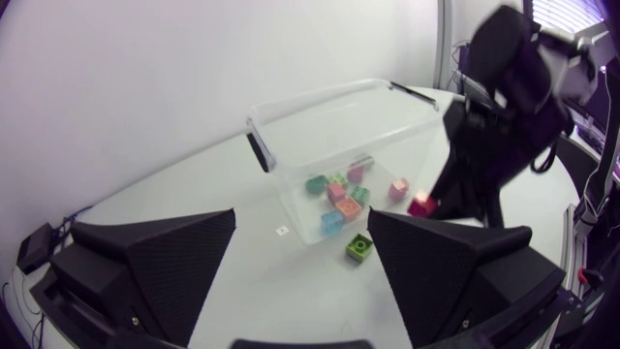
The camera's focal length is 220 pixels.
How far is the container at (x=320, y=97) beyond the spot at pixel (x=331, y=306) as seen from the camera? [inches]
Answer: 5.2 inches.
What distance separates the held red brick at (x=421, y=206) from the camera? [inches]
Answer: 9.3 inches.
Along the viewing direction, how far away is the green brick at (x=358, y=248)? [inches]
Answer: 11.5 inches.
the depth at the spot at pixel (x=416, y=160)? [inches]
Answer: 11.8 inches.
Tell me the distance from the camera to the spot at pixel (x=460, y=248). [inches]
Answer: 1.7 inches.
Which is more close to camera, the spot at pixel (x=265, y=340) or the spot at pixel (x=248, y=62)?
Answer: The spot at pixel (x=265, y=340).
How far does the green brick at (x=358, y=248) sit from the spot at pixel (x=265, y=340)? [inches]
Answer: 7.3 inches.
